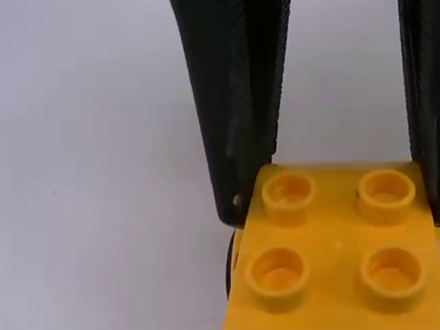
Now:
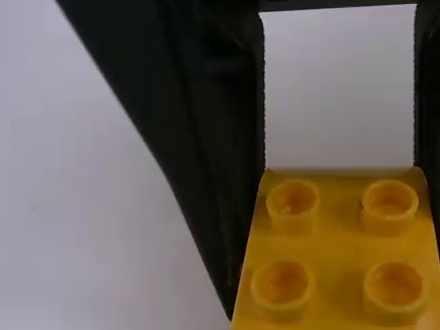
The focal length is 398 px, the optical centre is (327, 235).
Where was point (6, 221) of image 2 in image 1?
[25, 205]
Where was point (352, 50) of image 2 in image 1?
[365, 44]
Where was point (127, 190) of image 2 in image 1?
[143, 177]
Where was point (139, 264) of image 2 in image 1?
[156, 249]
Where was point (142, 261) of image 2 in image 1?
[159, 246]
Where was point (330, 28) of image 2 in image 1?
[344, 23]
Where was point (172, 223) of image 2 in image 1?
[188, 210]
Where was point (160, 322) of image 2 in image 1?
[176, 305]
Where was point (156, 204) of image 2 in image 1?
[173, 191]
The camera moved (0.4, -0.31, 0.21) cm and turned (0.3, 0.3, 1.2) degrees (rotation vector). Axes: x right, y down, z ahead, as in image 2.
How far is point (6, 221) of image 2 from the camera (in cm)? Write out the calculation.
In image 1: (25, 205)
Lens distortion: too large to triangulate
Depth by eye ≈ 15.1 cm
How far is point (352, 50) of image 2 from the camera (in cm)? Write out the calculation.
In image 1: (365, 44)
Lens distortion: small
Corrected for the turn = (365, 44) rotated by (-0.3, -0.3, -1.2) degrees = (359, 46)
Parallax in x = 359 - 352 = 7 px, too small to triangulate
Depth by eye ≈ 21.5 cm
